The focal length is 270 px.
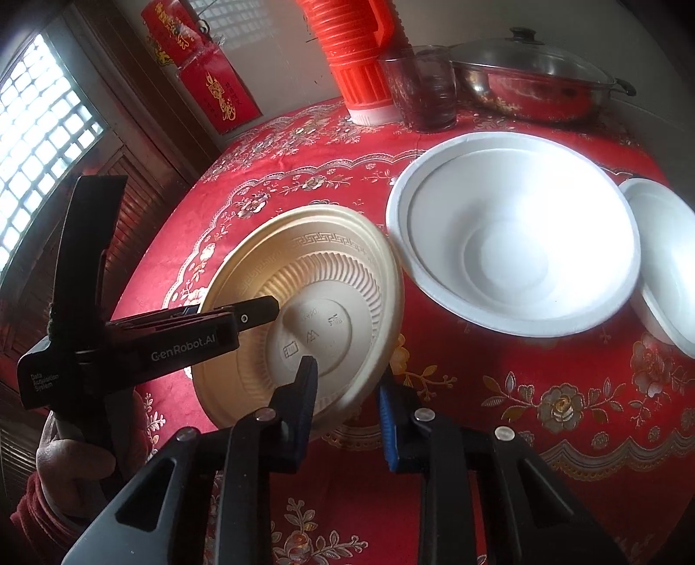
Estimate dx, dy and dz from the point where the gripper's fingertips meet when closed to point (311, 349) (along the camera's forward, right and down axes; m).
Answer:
(0.038, -0.022, -0.002)

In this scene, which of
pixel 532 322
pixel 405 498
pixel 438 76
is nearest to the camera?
pixel 532 322

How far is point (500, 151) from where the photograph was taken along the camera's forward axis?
0.490 feet

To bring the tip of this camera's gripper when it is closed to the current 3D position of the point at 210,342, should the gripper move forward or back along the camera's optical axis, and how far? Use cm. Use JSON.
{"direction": "back", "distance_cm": 2.0}

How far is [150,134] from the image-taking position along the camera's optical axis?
514 millimetres

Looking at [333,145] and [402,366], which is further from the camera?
[333,145]

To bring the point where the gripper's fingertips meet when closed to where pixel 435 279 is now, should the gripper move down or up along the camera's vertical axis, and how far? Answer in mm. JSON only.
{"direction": "up", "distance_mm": 43}

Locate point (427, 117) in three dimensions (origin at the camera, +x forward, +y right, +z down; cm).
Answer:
(25.6, 9.8, -20.8)

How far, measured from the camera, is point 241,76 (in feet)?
1.518

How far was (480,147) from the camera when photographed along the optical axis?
15.3cm

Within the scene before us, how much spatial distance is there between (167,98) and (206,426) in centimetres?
85.0

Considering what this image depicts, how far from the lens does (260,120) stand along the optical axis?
1.902 feet

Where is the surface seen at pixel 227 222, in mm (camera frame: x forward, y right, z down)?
(323, -156, -95)

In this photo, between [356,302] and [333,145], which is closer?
[356,302]

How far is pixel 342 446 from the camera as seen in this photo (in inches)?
5.40

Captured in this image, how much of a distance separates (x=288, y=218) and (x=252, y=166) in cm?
30.7

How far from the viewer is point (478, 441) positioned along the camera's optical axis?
67 millimetres

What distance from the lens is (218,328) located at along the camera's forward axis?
113 mm

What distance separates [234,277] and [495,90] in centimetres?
35.5

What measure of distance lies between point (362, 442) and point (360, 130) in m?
0.373

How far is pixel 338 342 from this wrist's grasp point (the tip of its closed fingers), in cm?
3.4

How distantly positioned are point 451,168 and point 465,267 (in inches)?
2.75

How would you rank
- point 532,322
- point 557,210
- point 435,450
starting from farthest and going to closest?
point 557,210 → point 532,322 → point 435,450

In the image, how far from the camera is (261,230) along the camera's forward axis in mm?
176

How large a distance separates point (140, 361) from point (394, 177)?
253mm

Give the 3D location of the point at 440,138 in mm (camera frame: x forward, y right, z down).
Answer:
(257, 110, -180)

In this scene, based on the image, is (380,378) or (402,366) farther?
(402,366)
